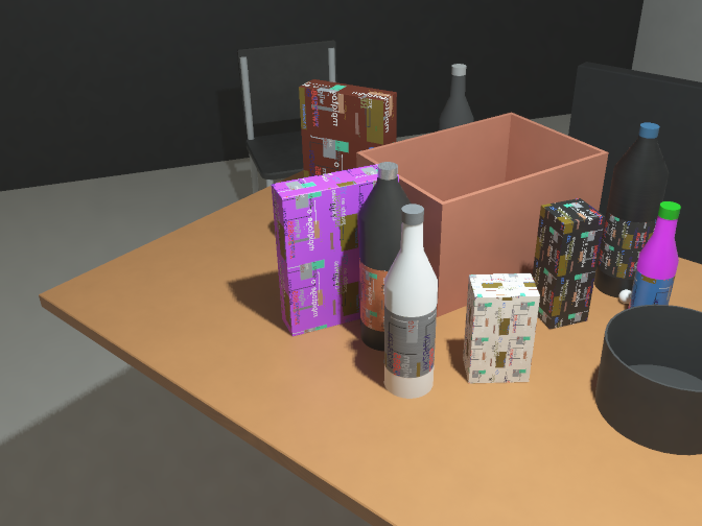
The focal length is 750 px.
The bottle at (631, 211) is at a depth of 1.26 m.
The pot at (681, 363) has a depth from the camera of 1.16 m.
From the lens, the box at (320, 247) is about 1.20 m away.
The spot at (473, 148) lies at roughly 1.53 m from the camera.
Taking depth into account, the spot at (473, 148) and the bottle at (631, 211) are 0.38 m apart.
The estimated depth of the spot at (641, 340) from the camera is 1.16 m.
